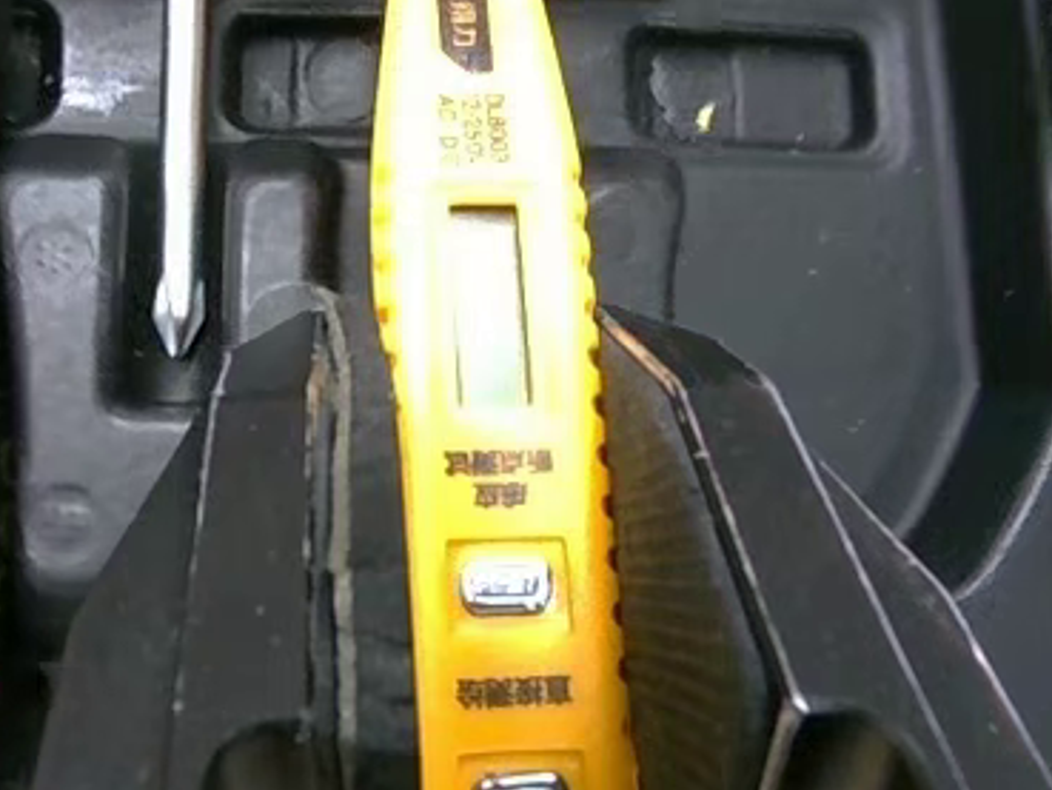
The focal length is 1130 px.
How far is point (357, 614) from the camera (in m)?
0.065
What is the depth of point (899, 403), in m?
0.124
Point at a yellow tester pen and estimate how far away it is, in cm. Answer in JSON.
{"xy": [488, 357], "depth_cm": 8.9}
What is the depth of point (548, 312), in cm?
9.1
